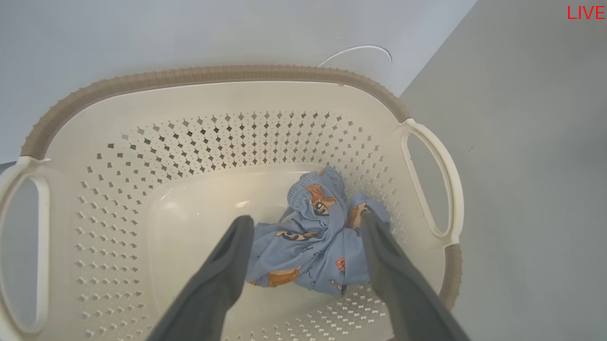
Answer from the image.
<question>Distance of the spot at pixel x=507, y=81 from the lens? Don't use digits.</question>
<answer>Forty-eight centimetres.</answer>
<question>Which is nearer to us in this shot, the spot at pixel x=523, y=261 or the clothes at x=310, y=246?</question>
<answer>The clothes at x=310, y=246.</answer>
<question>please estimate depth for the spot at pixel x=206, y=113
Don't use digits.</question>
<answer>Twenty-five centimetres.</answer>
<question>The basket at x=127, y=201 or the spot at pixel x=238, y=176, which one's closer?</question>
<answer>The basket at x=127, y=201.</answer>
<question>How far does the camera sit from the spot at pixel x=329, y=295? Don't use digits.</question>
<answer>Twenty-eight centimetres.</answer>
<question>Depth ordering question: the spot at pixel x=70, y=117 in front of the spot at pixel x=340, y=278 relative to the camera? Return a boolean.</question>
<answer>True</answer>
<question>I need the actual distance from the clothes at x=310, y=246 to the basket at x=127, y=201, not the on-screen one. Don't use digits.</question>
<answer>Eighteen centimetres.</answer>
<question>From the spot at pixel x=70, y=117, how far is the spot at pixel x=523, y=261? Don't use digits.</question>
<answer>Fifty-two centimetres.</answer>
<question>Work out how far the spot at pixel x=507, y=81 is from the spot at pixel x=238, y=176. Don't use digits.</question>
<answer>Fifty-one centimetres.</answer>
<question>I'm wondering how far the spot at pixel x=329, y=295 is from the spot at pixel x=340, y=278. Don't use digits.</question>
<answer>Five centimetres.</answer>
